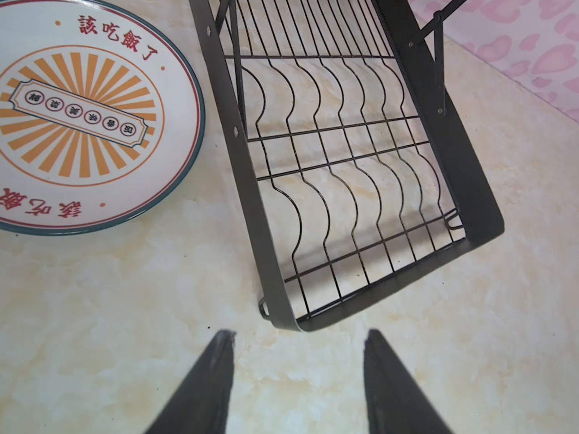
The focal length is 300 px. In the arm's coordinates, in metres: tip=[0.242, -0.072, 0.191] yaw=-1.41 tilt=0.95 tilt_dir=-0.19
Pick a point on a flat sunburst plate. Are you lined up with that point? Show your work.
Flat sunburst plate: pixel (46, 113)
Going straight down, the gripper lands at: (201, 324)
Gap right in the image ≈ -0.142 m
Gap up in the image ≈ 0.148 m
Image right, in the arm's axes = (cos(yaw), sin(yaw)) = (cos(-1.41), sin(-1.41)) = (0.160, -0.987)
Image up, in the arm's axes = (-sin(yaw), cos(yaw)) = (0.987, 0.160)
Move = gap right · image right + gap up · image up = -0.142 · (0.160, -0.987) + 0.148 · (0.987, 0.160) = (0.123, 0.164) m
Target = tip + move = (0.242, -0.072) + (0.123, 0.164) = (0.365, 0.092) m
Distance to move = √(0.123² + 0.164²) = 0.205 m
Lined up (within 0.02 m)? 0.205 ≥ 0.02, so no
